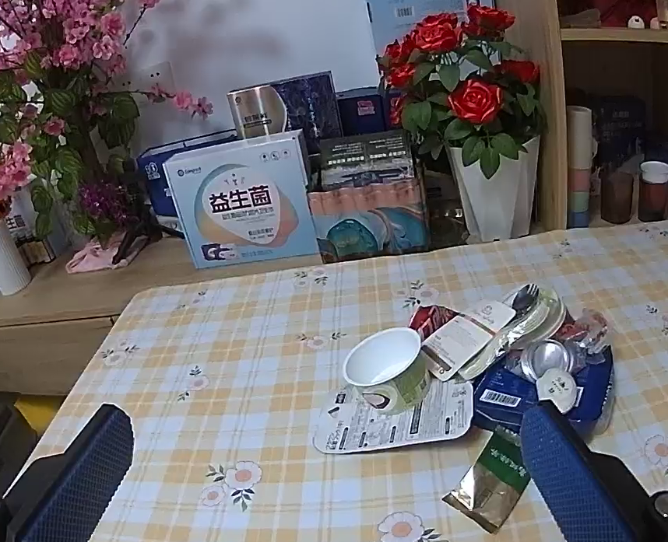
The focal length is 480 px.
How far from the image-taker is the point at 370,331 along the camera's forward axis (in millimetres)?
648

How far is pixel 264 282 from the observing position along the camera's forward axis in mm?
822

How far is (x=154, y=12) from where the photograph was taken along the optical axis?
99.6cm

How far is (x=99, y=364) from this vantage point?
678 mm

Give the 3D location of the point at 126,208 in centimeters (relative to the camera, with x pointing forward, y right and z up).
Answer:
(111.0, -51.6, 15.7)

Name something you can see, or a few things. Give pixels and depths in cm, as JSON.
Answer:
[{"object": "blue coffee box", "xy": [592, 392], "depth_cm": 41.6}, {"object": "flat printed lid", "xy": [392, 426], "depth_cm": 46.5}, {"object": "green-gold sachet", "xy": [490, 483], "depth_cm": 38.0}, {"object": "low wooden counter", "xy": [30, 312], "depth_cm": 97.7}, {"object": "table", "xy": [248, 374], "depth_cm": 60.9}]

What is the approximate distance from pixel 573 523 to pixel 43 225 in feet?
4.294

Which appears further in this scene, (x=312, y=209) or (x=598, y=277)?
(x=312, y=209)

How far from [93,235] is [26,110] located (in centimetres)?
40.3

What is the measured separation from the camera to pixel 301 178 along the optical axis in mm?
878

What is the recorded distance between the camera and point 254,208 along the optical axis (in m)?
0.915

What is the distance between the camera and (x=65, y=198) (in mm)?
1154

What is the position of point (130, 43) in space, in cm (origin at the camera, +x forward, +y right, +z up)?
(103.4, -51.1, 57.4)

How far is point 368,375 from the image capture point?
498mm

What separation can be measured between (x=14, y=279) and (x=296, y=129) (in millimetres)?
858

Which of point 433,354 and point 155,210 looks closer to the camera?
point 433,354

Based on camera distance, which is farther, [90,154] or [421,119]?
[90,154]

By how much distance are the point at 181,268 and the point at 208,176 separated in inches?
9.15
